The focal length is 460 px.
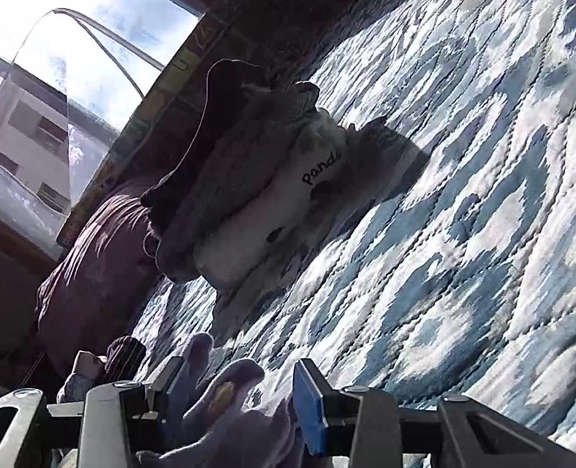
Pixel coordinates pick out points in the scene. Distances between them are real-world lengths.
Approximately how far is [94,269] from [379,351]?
1295 millimetres

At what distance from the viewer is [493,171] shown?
0.207 meters

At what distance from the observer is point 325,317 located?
27.5 cm

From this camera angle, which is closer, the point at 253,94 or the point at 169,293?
the point at 253,94

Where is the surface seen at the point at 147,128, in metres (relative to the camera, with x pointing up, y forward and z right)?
(0.426, 1.722, -0.548)

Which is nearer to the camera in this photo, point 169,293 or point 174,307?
point 174,307

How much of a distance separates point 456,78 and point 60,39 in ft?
5.937

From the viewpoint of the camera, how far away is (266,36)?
1656mm

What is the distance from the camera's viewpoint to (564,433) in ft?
0.330

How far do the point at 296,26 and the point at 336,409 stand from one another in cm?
177.3

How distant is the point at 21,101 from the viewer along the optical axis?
1710 millimetres

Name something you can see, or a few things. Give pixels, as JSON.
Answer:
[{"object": "garment", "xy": [238, 434]}]

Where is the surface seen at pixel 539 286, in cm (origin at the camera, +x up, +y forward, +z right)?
(-1.7, 14.4, 9.0)

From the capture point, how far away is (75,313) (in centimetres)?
133.6

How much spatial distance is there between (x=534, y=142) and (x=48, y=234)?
6.826 ft

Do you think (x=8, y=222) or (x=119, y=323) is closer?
(x=119, y=323)

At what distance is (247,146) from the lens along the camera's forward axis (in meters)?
0.444

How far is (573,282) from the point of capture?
0.129 metres
